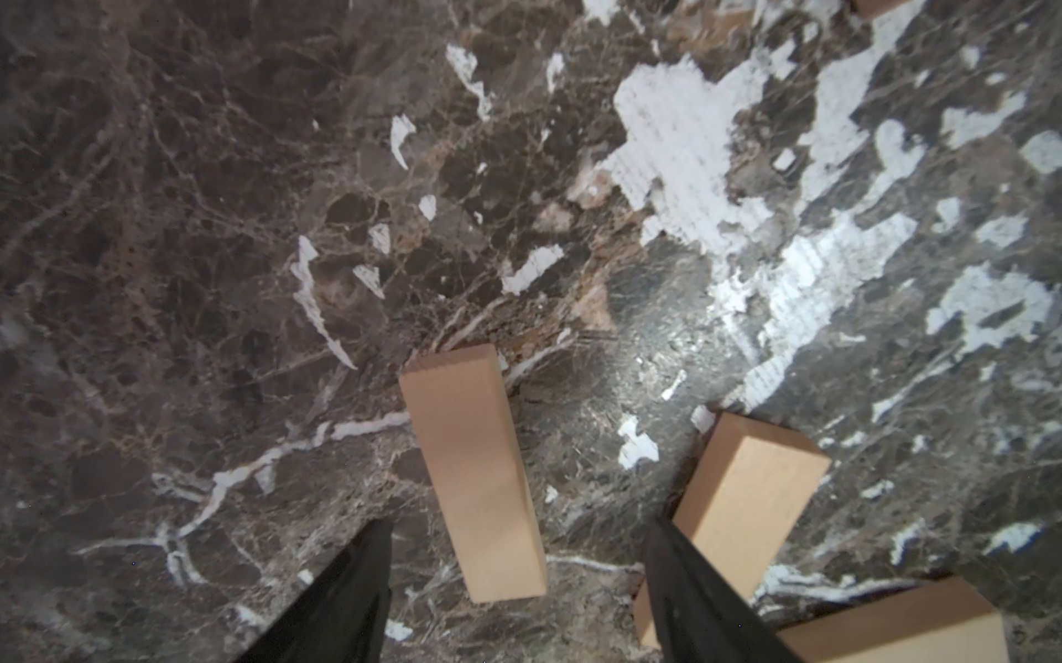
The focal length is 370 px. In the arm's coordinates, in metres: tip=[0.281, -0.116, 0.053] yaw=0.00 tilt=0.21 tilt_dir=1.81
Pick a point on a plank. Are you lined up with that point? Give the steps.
Plank: at (470, 477)
Where the gripper would land: (522, 475)
Gap right in the image ≈ -0.017 m
Gap up in the image ≈ -0.001 m
Image right, in the arm's axes = (cos(yaw), sin(yaw)) = (cos(0.00), sin(0.00)) = (1.000, 0.000)
Image up, in the arm's axes = (-sin(yaw), cos(yaw)) = (0.000, 1.000)
Move = gap right × image right + gap up × image up = -0.017 × (1.000, 0.000) + (-0.001) × (0.000, 1.000) = (-0.017, -0.001) m
New position = tip + move = (0.281, -0.116) + (-0.017, -0.001) = (0.264, -0.117) m
Distance to move = √((-0.017)² + (-0.001)²) = 0.017 m
Lined up (within 0.02 m)? 0.017 < 0.02, so yes
